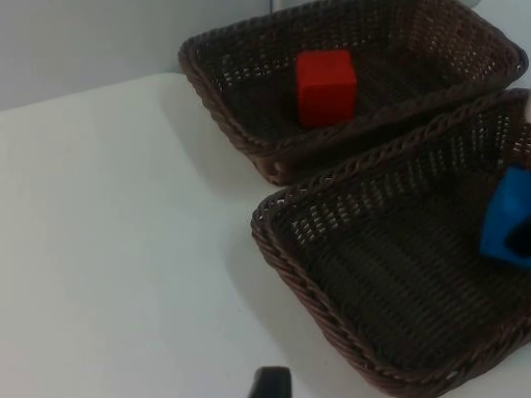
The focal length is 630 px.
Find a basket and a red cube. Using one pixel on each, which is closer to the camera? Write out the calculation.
Basket: at (371, 242), depth ~ 51.7 cm
Red cube: at (326, 73), depth ~ 57.7 cm
Comparison: 51.7 < 57.7
Answer: basket
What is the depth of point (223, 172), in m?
0.597
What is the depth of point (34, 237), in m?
0.549
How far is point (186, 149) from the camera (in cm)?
61.9
